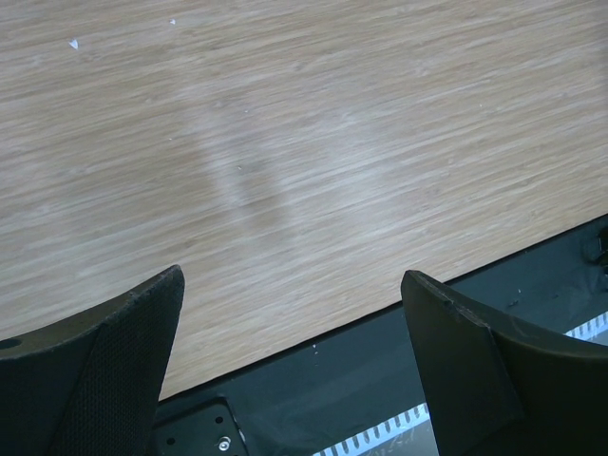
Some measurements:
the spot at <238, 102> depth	277 mm
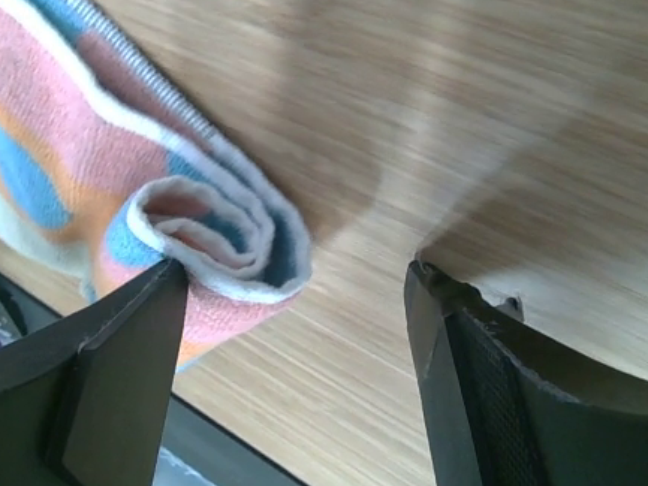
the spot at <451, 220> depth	132 mm
